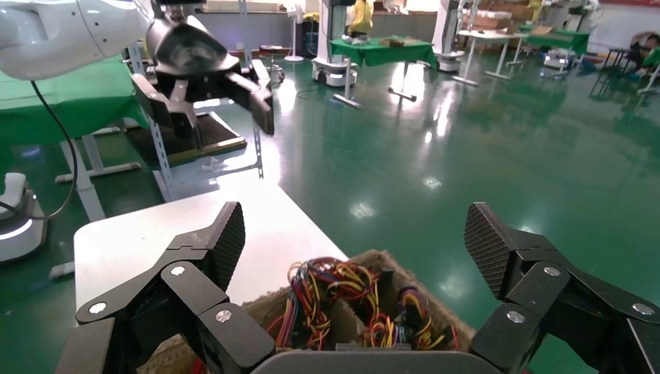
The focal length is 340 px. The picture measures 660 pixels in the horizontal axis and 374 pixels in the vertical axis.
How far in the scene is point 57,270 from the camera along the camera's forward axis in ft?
4.797

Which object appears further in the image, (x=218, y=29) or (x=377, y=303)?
(x=218, y=29)

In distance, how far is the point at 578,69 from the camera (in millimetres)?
5115

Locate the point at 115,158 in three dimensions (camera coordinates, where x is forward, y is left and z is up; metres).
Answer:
(2.404, 1.546, 0.230)

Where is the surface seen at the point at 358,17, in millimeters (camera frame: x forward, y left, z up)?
(5336, -413, 2736)

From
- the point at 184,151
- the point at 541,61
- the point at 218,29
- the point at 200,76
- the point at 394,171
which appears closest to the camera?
the point at 200,76

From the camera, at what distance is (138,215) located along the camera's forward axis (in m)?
0.938

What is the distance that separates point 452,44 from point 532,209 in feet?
12.018

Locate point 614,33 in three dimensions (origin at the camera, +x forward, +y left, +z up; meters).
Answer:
(4.900, -4.112, 2.297)

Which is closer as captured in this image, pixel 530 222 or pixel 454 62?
pixel 530 222

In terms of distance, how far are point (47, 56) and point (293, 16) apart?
4894mm

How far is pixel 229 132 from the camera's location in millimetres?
1934

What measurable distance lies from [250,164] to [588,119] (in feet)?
11.578

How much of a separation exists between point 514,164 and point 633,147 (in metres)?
1.217

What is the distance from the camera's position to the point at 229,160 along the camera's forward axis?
1.761 metres

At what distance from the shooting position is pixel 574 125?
3.310 meters

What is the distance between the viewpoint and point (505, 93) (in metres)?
4.131

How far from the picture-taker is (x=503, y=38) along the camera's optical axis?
14.885 feet

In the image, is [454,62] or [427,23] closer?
[454,62]

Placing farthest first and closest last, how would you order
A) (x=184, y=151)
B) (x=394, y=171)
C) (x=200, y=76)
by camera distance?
1. (x=394, y=171)
2. (x=184, y=151)
3. (x=200, y=76)

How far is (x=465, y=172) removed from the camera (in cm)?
250.7

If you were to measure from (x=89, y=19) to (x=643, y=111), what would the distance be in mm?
4927

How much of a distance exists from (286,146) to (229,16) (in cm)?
289.2
